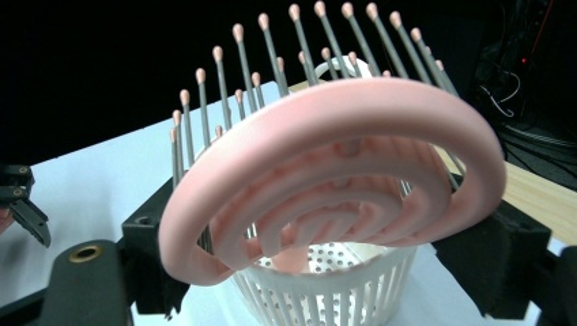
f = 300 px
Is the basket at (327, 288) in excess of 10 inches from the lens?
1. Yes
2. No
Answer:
2
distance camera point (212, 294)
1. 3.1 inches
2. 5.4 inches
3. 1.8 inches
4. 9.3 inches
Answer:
4
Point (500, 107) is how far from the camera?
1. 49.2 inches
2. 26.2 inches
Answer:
1
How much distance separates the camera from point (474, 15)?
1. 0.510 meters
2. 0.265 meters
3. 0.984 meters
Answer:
3
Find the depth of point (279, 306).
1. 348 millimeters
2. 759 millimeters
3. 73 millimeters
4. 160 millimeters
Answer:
4
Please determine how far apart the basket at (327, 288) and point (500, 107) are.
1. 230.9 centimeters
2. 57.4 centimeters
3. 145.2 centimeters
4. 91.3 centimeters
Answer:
3
